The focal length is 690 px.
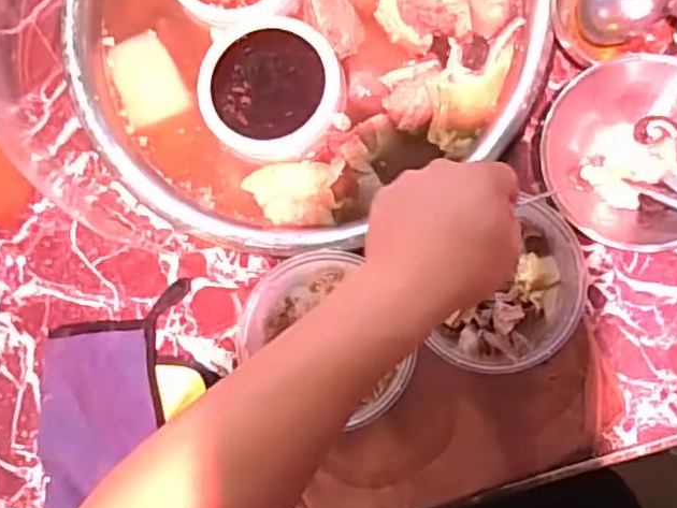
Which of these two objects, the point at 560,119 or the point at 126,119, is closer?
the point at 560,119

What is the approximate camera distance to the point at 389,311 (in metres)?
0.372

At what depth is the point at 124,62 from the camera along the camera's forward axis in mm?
673

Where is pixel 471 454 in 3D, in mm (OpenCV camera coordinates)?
(110, 166, 562)

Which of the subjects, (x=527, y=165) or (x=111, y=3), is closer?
(x=527, y=165)

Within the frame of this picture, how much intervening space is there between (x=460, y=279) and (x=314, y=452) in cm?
12.3

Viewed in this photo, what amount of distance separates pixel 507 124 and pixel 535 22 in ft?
0.308

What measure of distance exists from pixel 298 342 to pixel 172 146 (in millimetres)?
357

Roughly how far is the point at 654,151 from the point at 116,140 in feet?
1.558

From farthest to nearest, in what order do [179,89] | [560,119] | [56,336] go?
[179,89], [56,336], [560,119]

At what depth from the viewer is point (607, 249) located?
562 millimetres

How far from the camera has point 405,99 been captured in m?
0.611

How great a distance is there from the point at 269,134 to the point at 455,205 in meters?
0.278

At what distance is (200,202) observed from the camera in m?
0.633

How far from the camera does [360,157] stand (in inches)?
23.89

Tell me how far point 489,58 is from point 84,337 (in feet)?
1.406

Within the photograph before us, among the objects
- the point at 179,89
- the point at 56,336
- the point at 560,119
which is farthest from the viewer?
the point at 179,89

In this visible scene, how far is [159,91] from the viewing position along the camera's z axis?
0.666 meters

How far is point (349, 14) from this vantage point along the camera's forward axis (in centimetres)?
63.8

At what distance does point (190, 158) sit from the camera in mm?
652

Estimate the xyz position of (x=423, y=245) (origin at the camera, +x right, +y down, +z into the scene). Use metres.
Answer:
(0.048, -0.005, 0.380)

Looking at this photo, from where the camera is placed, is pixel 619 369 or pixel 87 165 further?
pixel 87 165

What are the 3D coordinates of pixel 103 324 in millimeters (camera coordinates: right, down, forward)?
(-205, 62, 614)
